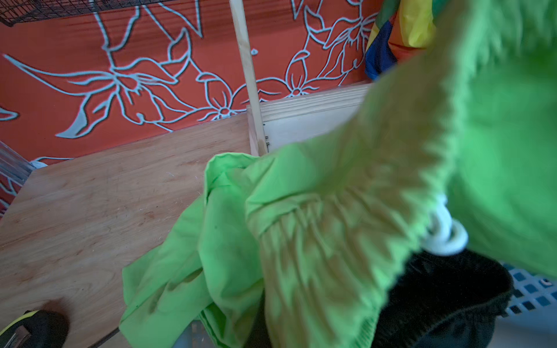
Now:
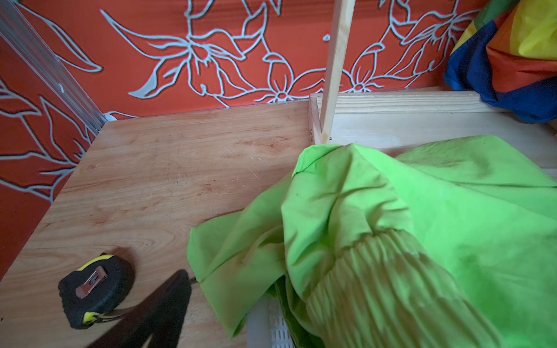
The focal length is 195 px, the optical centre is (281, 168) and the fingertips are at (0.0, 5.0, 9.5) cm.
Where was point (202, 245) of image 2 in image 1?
[134, 282]
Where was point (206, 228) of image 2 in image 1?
[138, 263]
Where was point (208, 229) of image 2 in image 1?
[141, 264]
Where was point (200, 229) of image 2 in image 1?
[131, 266]
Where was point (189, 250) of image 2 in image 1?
[125, 288]
